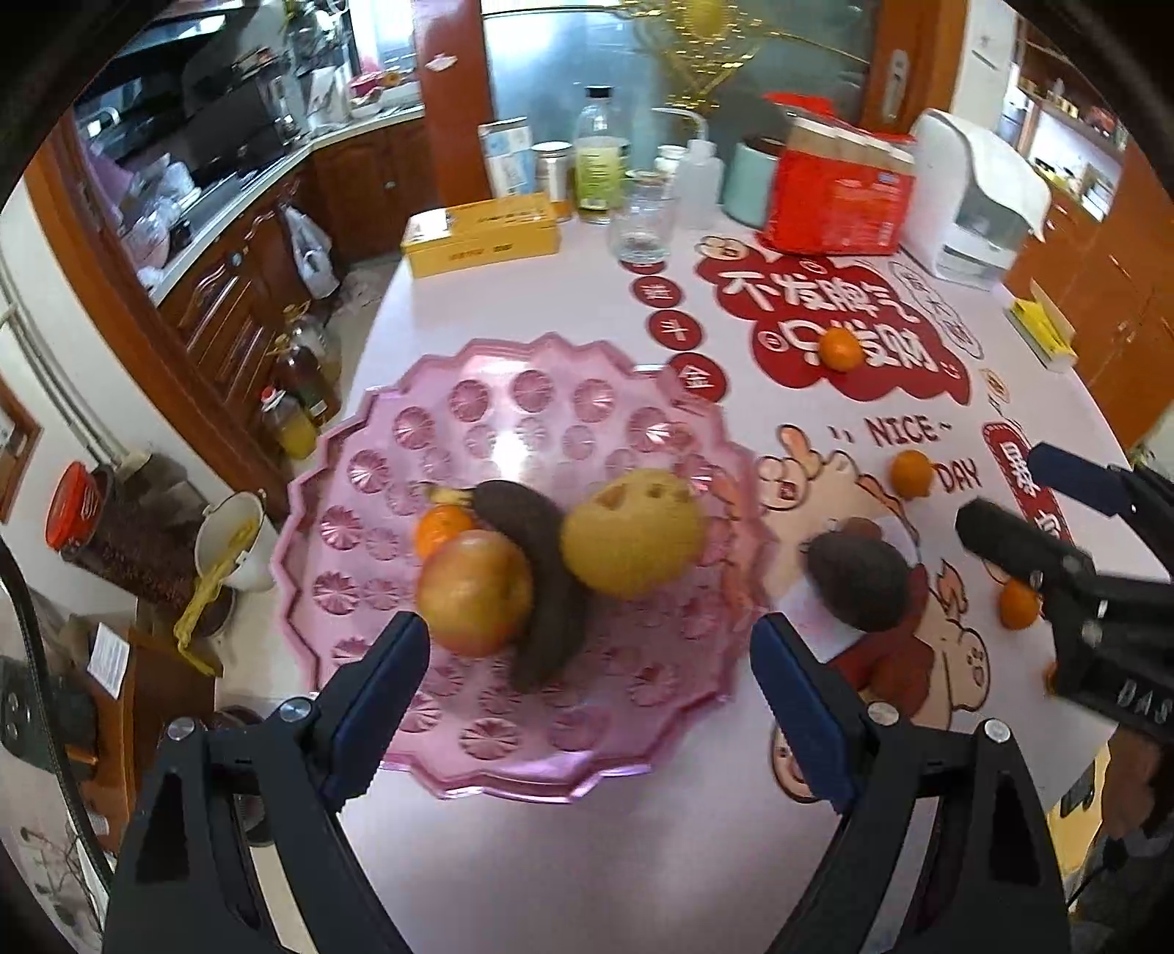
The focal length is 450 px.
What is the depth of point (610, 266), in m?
0.461
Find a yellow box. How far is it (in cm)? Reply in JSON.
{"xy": [515, 227], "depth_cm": 44.1}
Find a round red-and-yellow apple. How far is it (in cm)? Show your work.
Pixel: (475, 588)
Edge pixels: (437, 549), (513, 637)
Span in the image = √((513 − 437)² + (637 − 549)²) = 116 px
Actual span ≈ 5.7 cm
Depth = focal length × actual span ÷ span in the image = 450 × 5.7 ÷ 116 = 22.1 cm
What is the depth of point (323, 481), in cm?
24.5
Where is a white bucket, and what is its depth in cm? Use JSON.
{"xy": [221, 521], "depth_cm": 94.2}
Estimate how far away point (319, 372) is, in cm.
123.3
